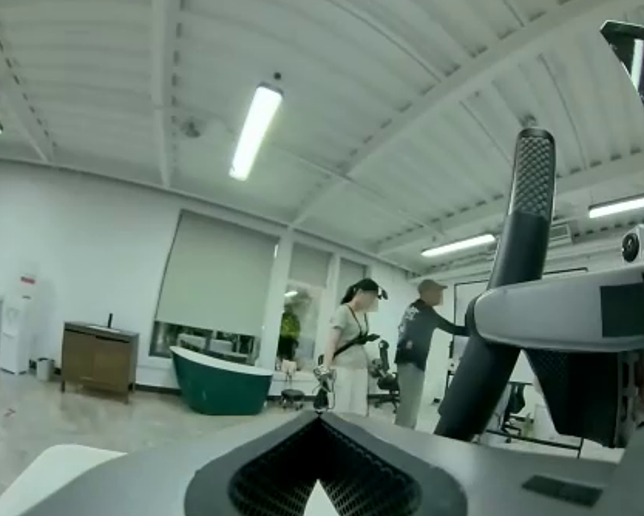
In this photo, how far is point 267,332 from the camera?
127.37 inches

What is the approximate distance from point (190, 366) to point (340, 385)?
1.565m

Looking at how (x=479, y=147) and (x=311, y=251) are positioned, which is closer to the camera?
(x=479, y=147)

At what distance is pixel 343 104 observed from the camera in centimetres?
182.3

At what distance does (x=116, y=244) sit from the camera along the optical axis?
8.127ft

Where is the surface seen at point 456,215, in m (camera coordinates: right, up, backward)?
(1.835, 0.629, -2.998)

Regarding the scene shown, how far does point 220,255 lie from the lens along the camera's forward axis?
3194mm

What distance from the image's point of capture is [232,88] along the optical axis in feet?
5.598

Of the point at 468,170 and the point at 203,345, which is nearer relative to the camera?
the point at 468,170

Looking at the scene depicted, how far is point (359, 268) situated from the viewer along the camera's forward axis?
14.452 feet

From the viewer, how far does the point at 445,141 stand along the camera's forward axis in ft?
6.510

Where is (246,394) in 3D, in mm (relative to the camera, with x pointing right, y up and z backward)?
(-849, -1500, -2223)

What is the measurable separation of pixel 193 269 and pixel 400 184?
2.873 metres

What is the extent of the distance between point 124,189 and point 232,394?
3081 millimetres

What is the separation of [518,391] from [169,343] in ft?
14.610

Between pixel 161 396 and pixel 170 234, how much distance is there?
2.123 metres

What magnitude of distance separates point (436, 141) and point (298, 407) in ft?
11.413

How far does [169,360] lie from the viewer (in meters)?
2.430

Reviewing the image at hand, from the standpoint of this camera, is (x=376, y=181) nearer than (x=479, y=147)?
No

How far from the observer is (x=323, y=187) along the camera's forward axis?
2.874m

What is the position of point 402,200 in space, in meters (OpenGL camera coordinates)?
(1.035, 0.769, -2.970)
